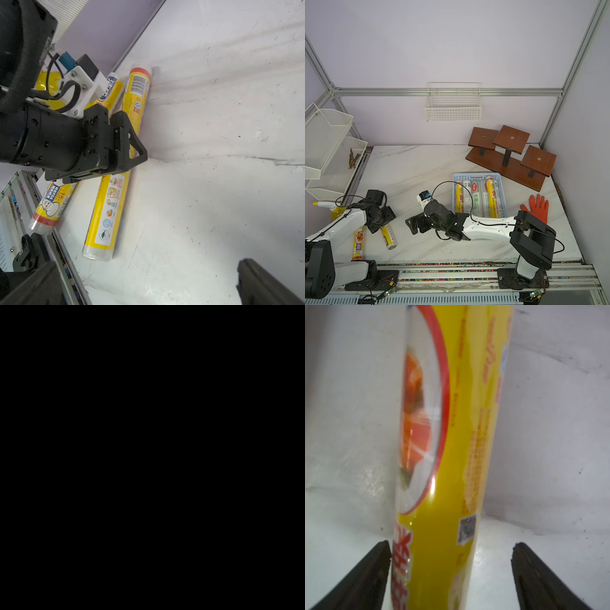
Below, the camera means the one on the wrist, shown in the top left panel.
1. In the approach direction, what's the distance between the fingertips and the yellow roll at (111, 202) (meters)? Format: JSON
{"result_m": 0.144}
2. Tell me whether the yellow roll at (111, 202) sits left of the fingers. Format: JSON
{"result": true}
